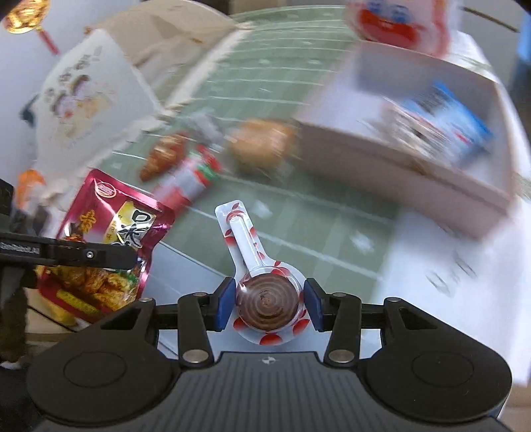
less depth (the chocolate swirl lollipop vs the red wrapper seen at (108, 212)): the chocolate swirl lollipop
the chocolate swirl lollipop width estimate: 32 millimeters
